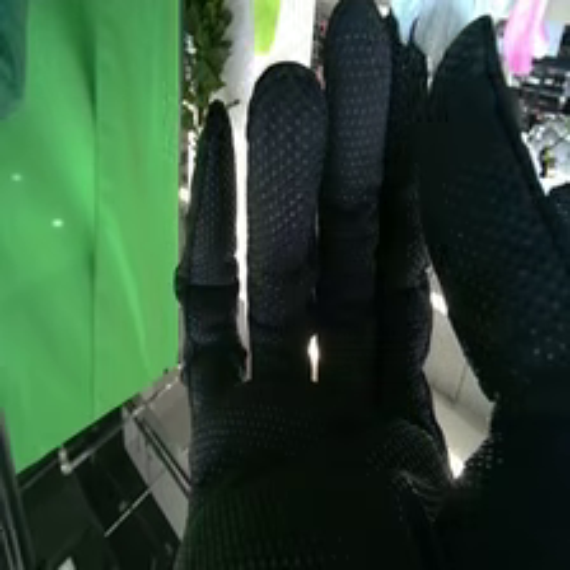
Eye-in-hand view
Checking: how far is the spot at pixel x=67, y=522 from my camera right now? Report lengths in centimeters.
It's roughly 223.1 cm from the lens.

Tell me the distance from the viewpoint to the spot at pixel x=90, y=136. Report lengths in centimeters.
The depth is 103.8 cm.

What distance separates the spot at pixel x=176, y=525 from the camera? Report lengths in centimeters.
About 270.7 cm from the camera.

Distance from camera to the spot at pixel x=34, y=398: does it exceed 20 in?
yes

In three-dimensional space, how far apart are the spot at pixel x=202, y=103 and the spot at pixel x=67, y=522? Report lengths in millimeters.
The distance is about 2319 mm.

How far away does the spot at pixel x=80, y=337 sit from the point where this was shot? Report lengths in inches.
Roughly 46.2 in from the viewpoint.

